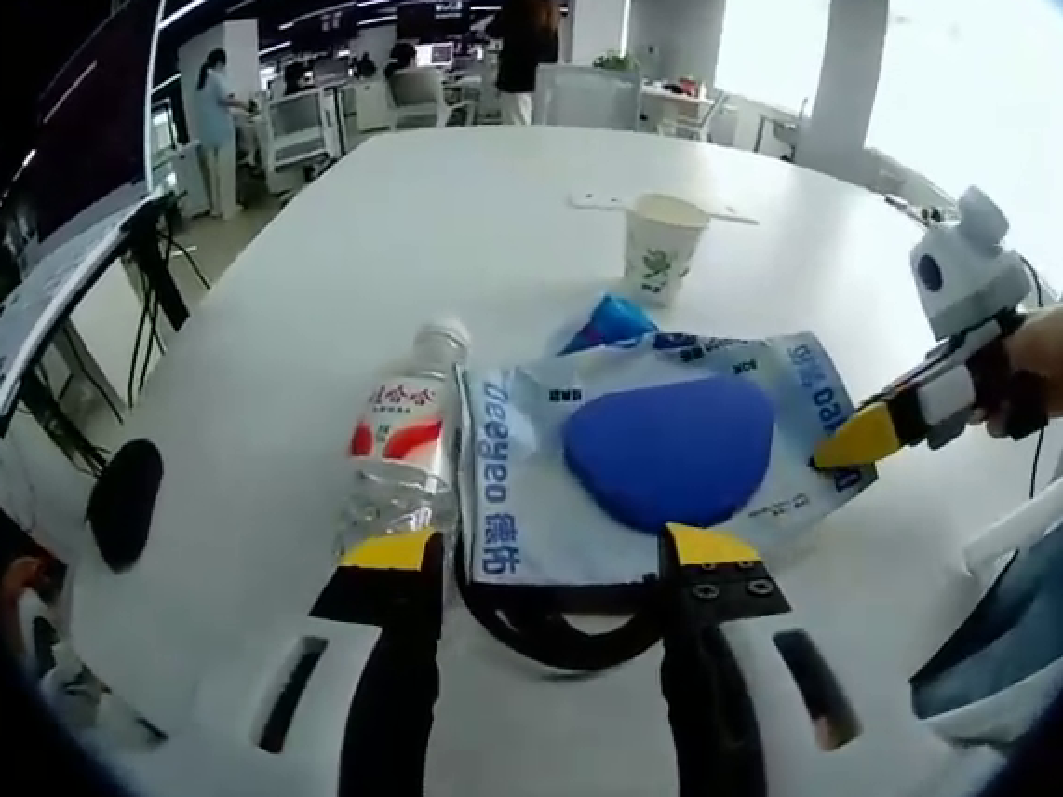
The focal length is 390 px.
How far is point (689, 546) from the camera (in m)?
0.095
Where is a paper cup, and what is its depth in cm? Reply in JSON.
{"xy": [663, 228], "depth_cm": 27.7}
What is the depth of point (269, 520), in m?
0.169
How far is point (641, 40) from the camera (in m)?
4.281
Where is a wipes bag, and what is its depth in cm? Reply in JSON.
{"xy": [535, 531], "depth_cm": 16.1}
